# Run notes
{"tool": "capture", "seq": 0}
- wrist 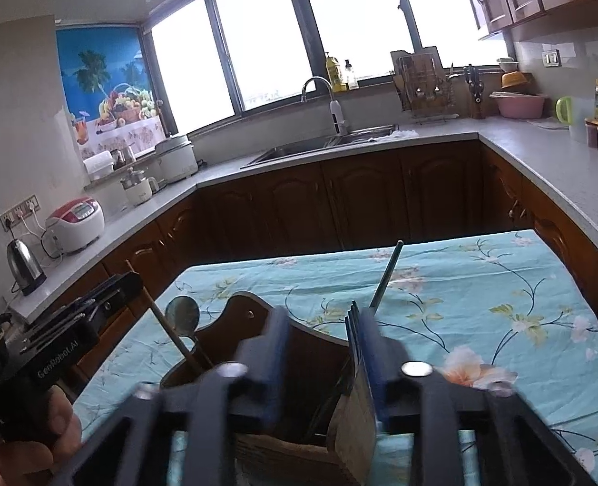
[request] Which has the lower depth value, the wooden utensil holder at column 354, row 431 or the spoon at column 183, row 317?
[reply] The wooden utensil holder is closer.
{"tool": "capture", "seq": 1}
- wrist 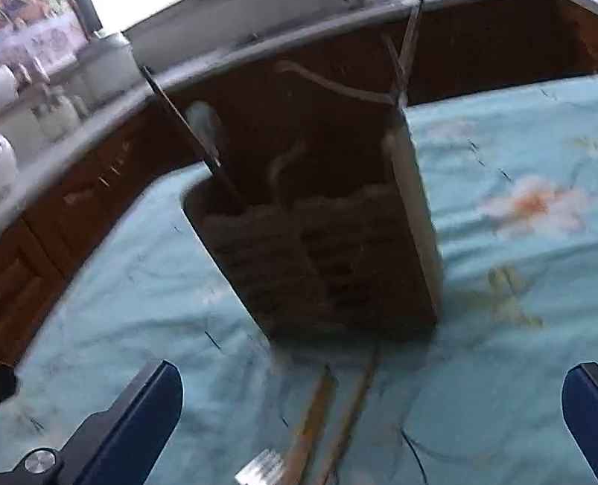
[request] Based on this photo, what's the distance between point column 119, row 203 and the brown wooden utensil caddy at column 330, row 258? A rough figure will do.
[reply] roughly 131 cm
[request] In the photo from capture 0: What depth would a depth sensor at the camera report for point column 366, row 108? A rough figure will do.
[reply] I'd say 161 cm.
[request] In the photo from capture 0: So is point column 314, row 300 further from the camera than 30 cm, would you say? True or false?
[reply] true
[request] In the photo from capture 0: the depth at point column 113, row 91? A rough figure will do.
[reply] About 163 cm from the camera.
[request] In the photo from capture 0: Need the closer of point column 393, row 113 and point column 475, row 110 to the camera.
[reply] I'd say point column 475, row 110.
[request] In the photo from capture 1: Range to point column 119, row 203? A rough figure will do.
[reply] Close to 144 cm.
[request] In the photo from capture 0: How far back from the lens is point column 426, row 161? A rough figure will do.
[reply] Estimated at 112 cm.
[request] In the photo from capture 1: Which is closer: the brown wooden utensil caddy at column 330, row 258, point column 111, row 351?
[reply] Closer: the brown wooden utensil caddy at column 330, row 258
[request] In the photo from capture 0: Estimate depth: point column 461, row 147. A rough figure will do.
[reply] Point column 461, row 147 sits about 103 cm away.
